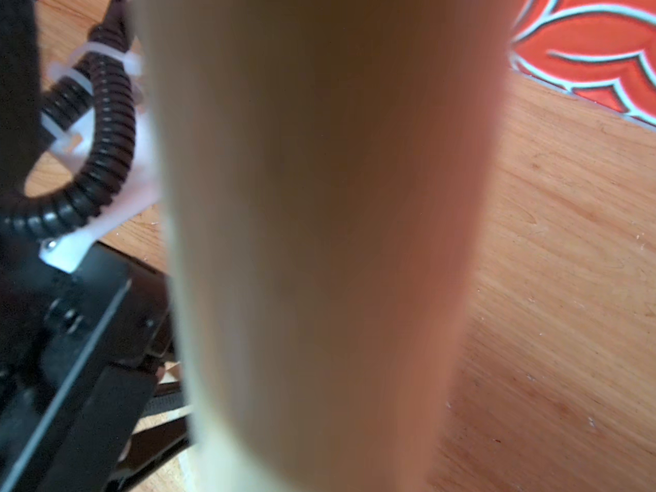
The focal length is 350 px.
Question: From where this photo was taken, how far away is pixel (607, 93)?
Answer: 35.8 centimeters

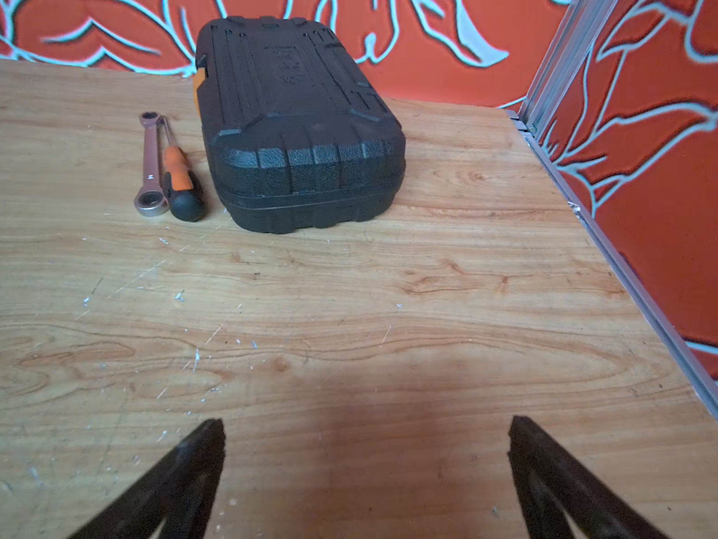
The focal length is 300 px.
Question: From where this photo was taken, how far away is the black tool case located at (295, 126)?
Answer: 20.5 centimeters

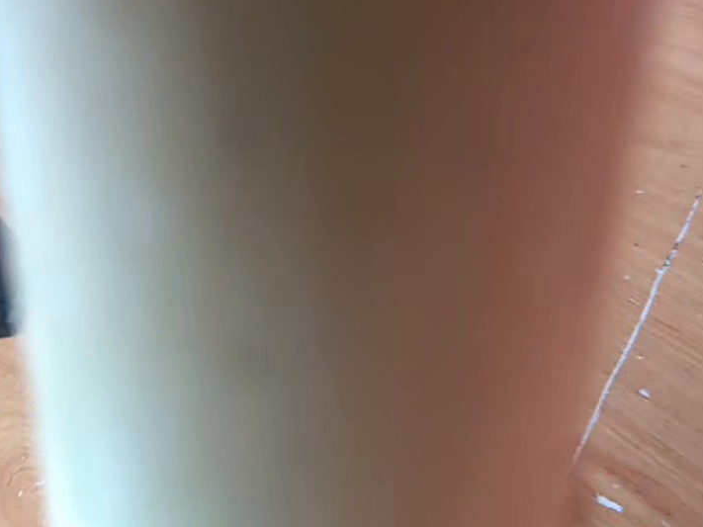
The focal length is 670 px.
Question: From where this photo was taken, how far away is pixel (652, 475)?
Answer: 31.7 centimeters

